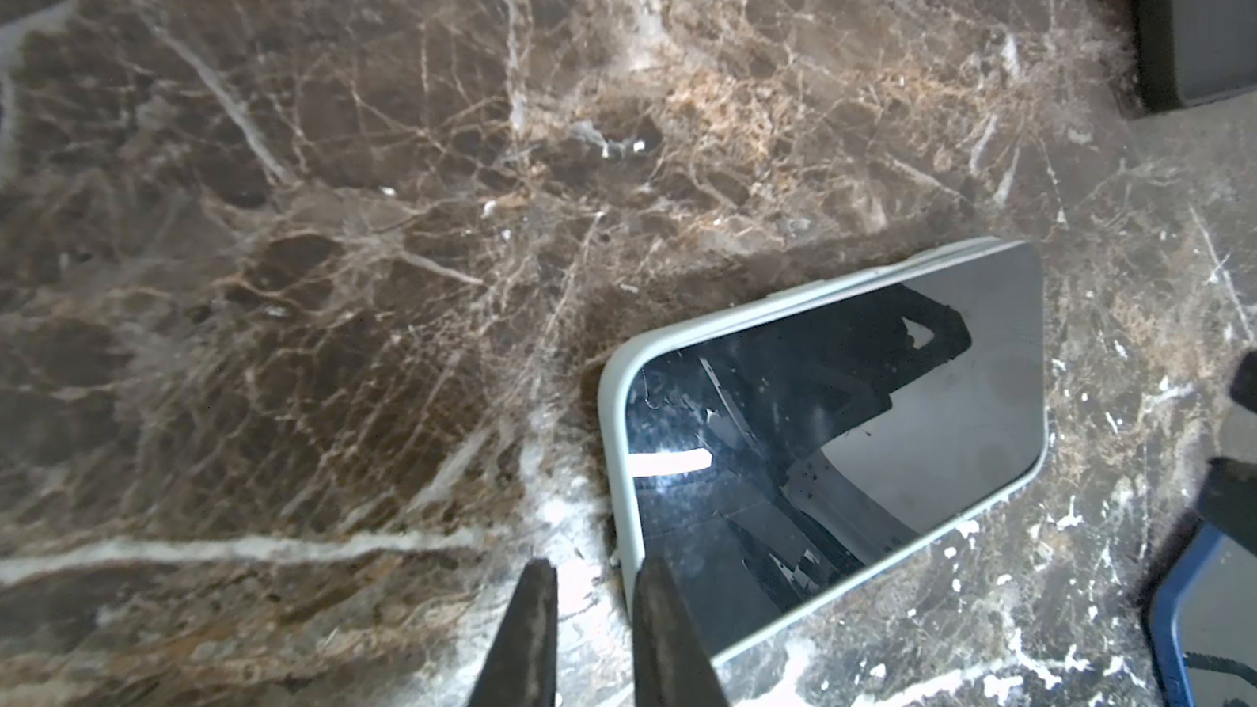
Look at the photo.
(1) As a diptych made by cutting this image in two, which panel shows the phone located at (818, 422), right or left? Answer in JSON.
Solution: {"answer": "right"}
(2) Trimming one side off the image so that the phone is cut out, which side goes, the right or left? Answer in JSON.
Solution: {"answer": "right"}
